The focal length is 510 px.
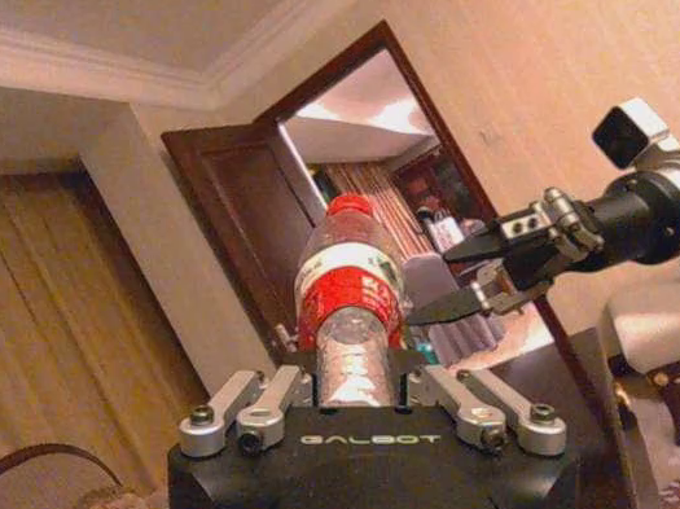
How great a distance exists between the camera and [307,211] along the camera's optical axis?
2.688 meters

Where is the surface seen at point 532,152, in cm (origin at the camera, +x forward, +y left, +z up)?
(222.2, -83.6, 44.5)

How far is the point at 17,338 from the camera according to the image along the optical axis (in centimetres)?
209.8

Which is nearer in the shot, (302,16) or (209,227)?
(209,227)

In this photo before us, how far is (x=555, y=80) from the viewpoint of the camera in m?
2.146

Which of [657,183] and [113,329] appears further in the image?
[113,329]

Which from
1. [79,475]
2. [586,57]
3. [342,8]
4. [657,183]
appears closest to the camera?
[657,183]

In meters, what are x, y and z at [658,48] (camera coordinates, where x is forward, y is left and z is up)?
(1.980, -1.237, 0.801)

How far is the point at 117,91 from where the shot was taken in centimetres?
218.4

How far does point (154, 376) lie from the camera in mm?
2532

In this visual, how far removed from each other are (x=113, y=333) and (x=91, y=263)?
0.391m

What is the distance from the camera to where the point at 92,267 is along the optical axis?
2.566 metres

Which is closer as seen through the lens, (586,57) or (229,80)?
(586,57)

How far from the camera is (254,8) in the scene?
2394 millimetres

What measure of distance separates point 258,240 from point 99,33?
3.534 ft

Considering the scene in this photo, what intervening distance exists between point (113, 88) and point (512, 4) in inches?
69.05

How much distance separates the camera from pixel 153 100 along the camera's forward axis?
2.384m

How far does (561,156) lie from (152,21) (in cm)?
184.2

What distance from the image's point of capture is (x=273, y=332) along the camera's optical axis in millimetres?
2132

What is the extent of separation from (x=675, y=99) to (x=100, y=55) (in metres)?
2.346

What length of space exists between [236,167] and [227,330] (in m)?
0.754

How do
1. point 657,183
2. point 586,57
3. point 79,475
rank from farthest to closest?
point 586,57 > point 79,475 > point 657,183

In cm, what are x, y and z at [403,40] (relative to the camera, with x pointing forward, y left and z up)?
(235.0, -29.3, 99.2)
